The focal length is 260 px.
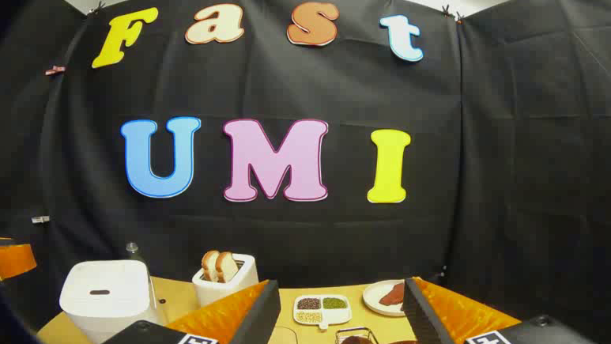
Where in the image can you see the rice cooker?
[104, 303]

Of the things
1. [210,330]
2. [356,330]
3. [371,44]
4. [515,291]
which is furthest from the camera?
[371,44]

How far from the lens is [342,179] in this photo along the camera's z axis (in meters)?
0.88

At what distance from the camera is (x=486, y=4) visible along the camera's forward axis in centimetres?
97.0

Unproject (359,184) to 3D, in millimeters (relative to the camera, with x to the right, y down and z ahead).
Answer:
(191, 52, 889)

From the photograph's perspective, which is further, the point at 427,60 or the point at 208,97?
the point at 427,60

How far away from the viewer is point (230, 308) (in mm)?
108

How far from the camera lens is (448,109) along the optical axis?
94.8 cm

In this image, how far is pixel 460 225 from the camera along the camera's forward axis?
2.951 feet

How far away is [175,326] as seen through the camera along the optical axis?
8.1cm

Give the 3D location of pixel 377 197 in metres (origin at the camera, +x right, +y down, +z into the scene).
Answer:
(0.261, 0.106, 0.896)

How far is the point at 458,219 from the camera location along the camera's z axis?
910 millimetres

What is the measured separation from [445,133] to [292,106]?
2.092 ft

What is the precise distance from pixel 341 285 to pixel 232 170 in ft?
2.04

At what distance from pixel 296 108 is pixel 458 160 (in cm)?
71.2

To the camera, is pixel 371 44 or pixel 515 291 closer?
pixel 515 291

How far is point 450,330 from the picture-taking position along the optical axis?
0.07 metres

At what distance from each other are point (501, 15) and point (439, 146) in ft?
2.90
